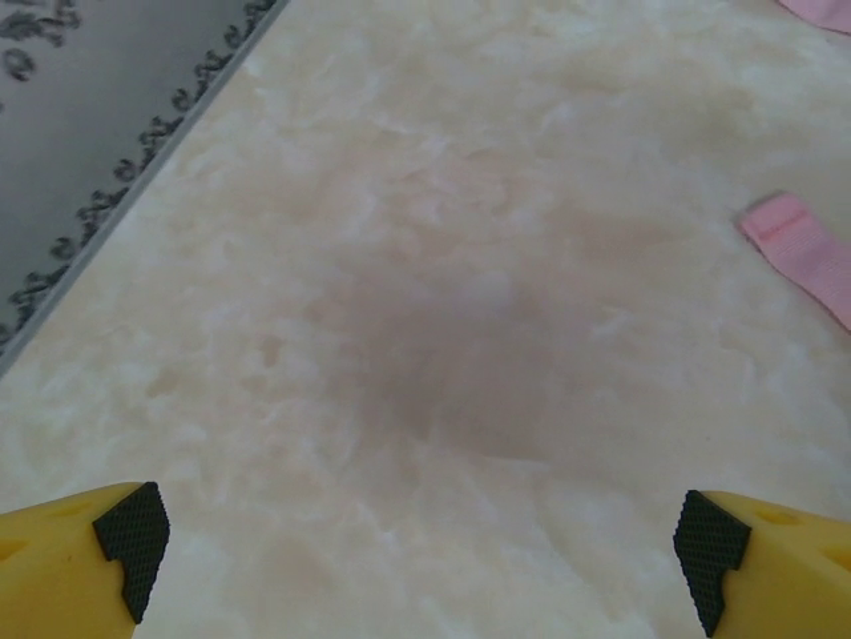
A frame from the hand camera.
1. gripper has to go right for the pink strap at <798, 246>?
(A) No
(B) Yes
(B) Yes
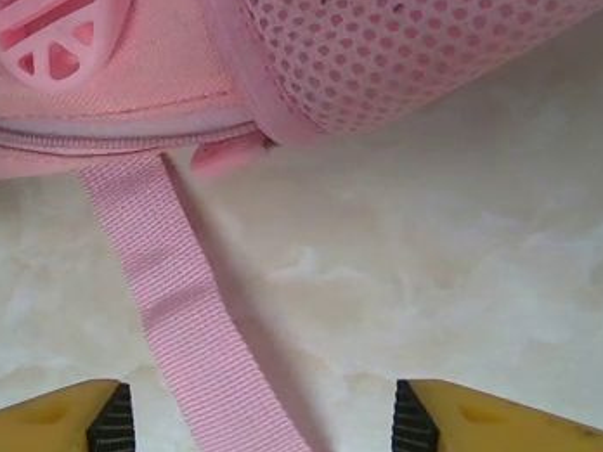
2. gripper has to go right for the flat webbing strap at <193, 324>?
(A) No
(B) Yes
(A) No
